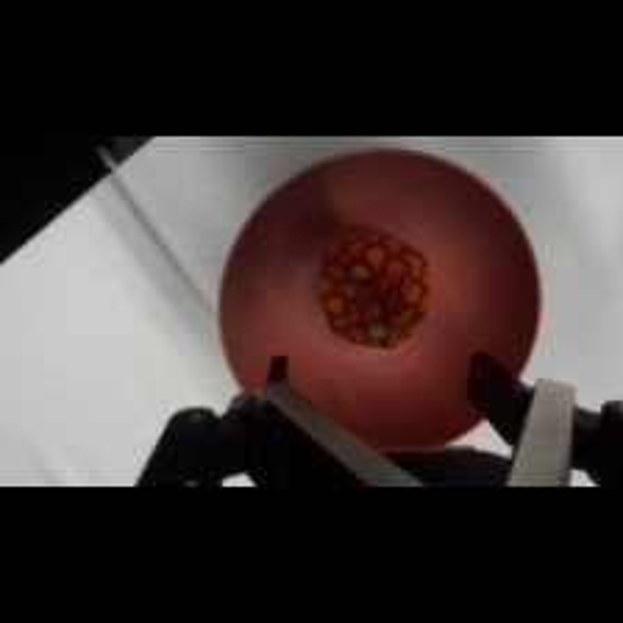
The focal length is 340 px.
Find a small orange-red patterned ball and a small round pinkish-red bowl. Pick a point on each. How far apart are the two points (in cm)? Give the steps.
Small orange-red patterned ball: pixel (374, 287), depth ≈ 22.6 cm
Small round pinkish-red bowl: pixel (279, 237), depth ≈ 20.8 cm
Gap in the image plane ≈ 6.8 cm
Depth gap = 22.6 − 20.8 = 1.8 cm
Distance = √(gap in the image plane² + depth gap²) = √(6.8² + 1.8²) = 7.0 cm
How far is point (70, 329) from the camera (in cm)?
25.4
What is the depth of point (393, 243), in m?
0.223
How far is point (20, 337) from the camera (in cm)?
25.6
